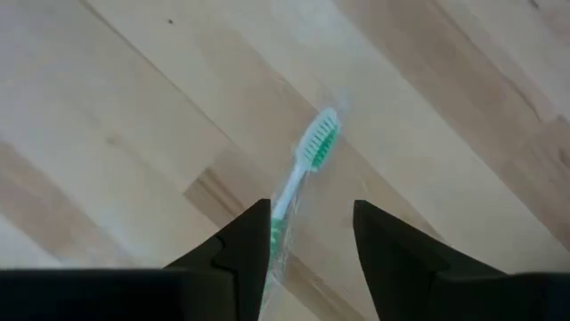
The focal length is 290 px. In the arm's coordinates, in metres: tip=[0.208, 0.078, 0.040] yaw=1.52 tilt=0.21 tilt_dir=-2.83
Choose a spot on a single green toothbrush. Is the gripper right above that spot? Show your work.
Single green toothbrush: at (313, 146)
Spot straight below the gripper: (311, 180)
Error right in the image ≈ 0.001 m
Error up in the image ≈ 0.019 m
Image right, in the arm's axes = (cos(yaw), sin(yaw)) = (cos(1.52), sin(1.52)) = (0.051, 0.999)
Image up, in the arm's axes = (-sin(yaw), cos(yaw)) = (-0.999, 0.051)
Move = error right × image right + error up × image up = 0.001 × (0.051, 0.999) + 0.019 × (-0.999, 0.051) = (-0.019, 0.002) m
Target = tip + move = (0.208, 0.078) + (-0.019, 0.002) = (0.189, 0.080) m
Length of the move = √((-0.019)² + 0.002²) = 0.019 m
Lined up (within 0.02 m)? 0.019 < 0.02, so yes
